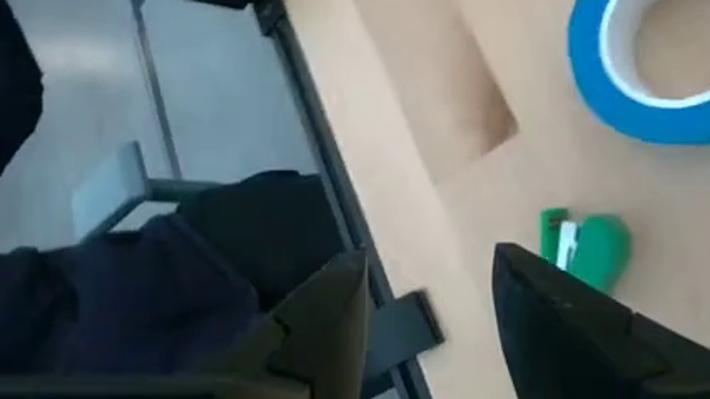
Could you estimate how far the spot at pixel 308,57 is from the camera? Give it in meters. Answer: 0.286m
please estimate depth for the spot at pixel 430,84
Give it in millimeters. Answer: 229mm
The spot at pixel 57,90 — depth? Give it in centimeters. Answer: 314.3cm
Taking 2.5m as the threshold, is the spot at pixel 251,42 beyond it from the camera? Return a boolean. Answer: false
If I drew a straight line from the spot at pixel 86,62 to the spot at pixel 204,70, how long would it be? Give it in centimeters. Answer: 123.8cm
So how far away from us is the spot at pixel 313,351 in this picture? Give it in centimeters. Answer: 6.5cm
